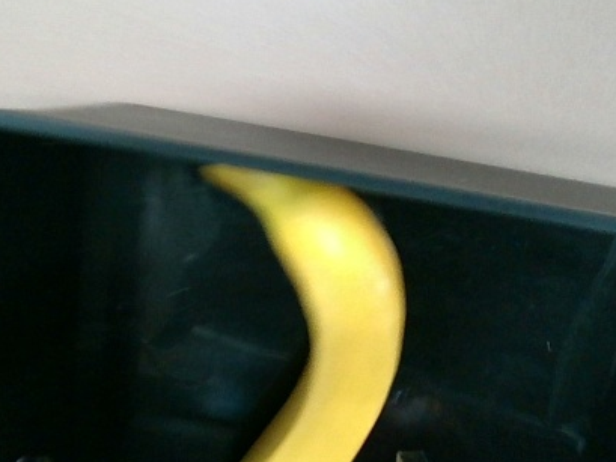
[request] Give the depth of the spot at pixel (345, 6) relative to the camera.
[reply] 8.8 inches.
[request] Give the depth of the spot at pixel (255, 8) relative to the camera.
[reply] 8.9 inches.
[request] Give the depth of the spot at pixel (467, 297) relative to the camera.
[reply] 10.3 inches.
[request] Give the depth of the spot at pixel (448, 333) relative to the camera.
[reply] 10.6 inches.
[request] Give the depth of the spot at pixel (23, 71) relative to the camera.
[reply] 9.2 inches.
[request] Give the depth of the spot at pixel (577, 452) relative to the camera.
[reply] 11.3 inches.
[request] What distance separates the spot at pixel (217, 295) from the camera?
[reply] Depth: 10.4 inches.
